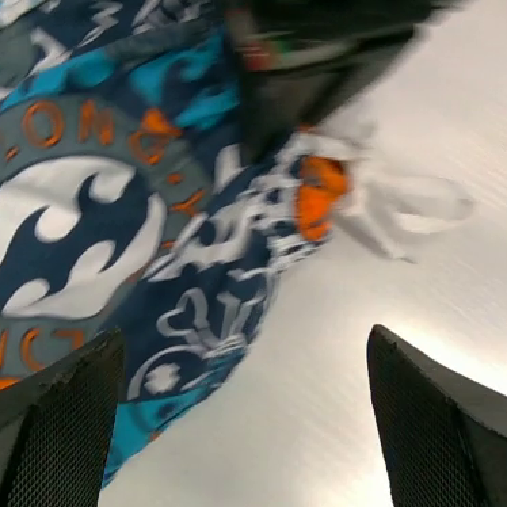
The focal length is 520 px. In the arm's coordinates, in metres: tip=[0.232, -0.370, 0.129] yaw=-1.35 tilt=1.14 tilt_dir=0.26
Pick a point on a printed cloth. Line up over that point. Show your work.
Printed cloth: pixel (15, 220)
Where the gripper would land: (262, 370)
Error right in the image: about -0.129 m
Error up in the image: about 0.079 m
Image right, in the arm's axes = (cos(yaw), sin(yaw)) = (cos(-1.35), sin(-1.35)) = (0.219, -0.976)
Image up, in the arm's axes = (-sin(yaw), cos(yaw)) = (0.976, 0.219)
Move = error right * image right + error up * image up = -0.129 * (0.219, -0.976) + 0.079 * (0.976, 0.219) = (0.049, 0.143) m
Goal = tip + move = (0.232, -0.370) + (0.049, 0.143) = (0.281, -0.227) m
Length of the move = sqrt(0.049^2 + 0.143^2) = 0.151 m
Lined up before moving (within 0.02 m)? 0.151 >= 0.02, so no
